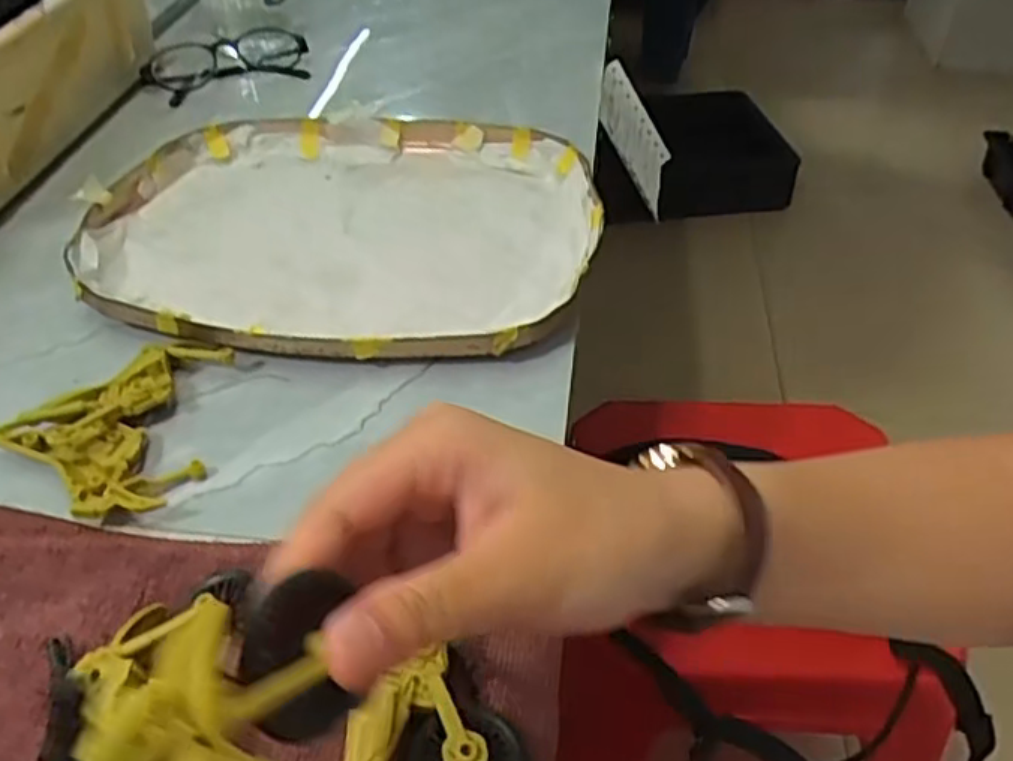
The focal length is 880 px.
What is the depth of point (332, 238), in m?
0.517
